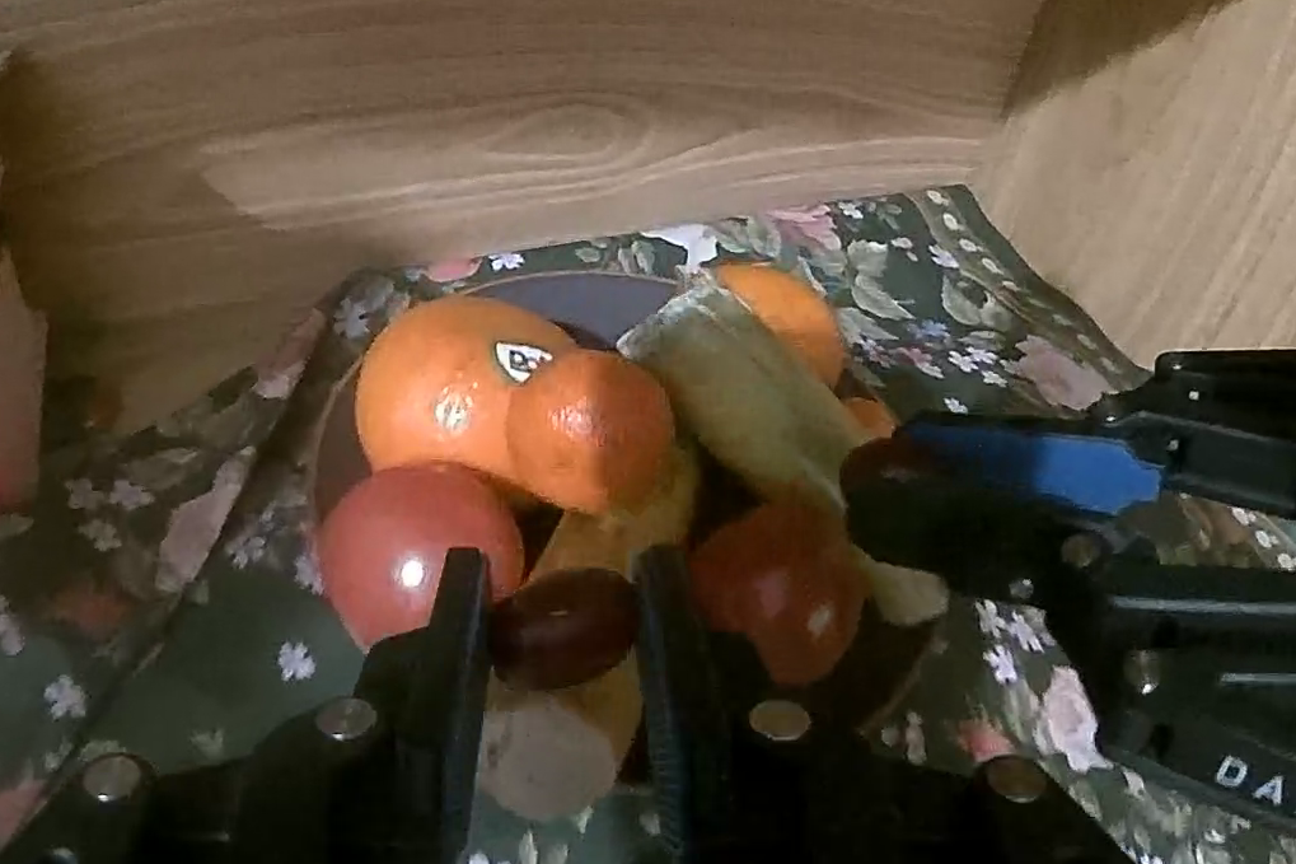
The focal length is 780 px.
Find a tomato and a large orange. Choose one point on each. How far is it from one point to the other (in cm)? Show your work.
Tomato: at (773, 575), depth ≈ 16.9 cm
Large orange: at (781, 300), depth ≈ 24.3 cm
Offset in the image plane ≈ 7.2 cm
Depth offset = 24.3 - 16.9 = 7.4 cm
Total distance = sqrt(offset in the image plane^2 + depth offset^2) = sqrt(7.2^2 + 7.4^2) = 10.3 cm
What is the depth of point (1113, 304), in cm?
36.5
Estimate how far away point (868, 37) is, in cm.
33.7
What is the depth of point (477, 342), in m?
0.197
